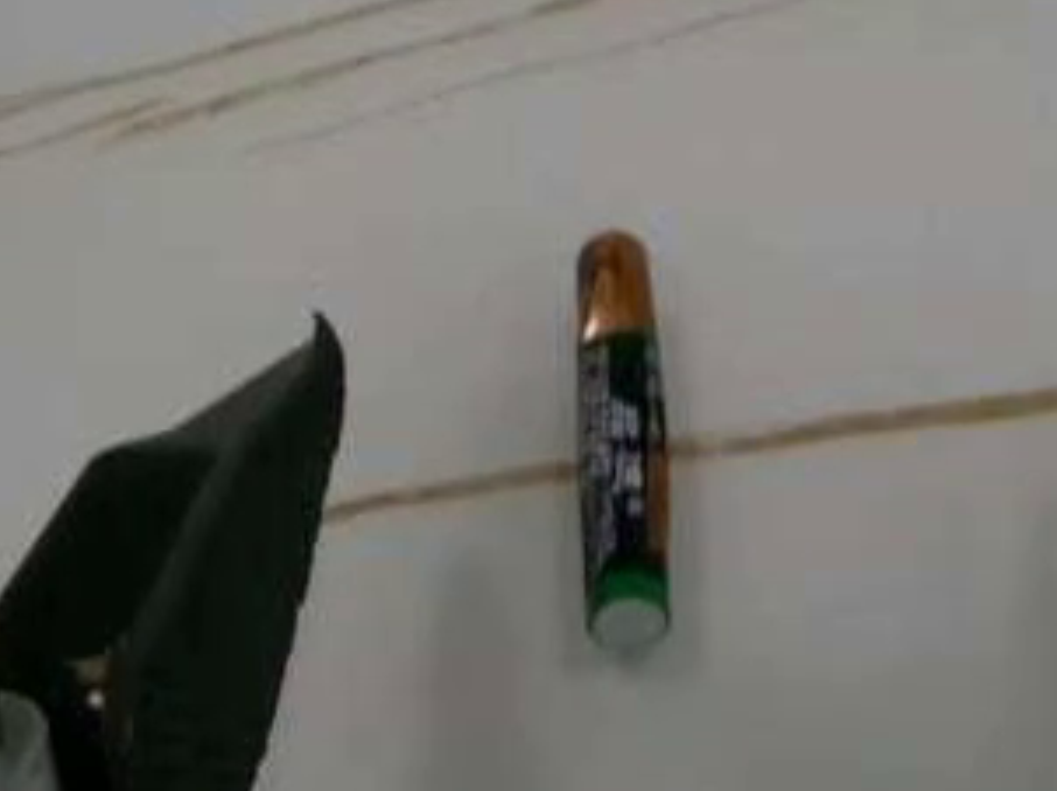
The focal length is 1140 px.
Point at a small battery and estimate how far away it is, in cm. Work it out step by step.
Position in the image: (617, 442)
Edge pixels: (575, 444), (666, 444)
Size in the image = 666 − 575 = 91 px
True size ≈ 1.1 cm
Depth = focal length × true size / size in the image = 1140 × 1.1 / 91 = 13.8 cm
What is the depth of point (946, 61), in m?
0.174
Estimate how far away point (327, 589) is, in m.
0.143
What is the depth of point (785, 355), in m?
0.152
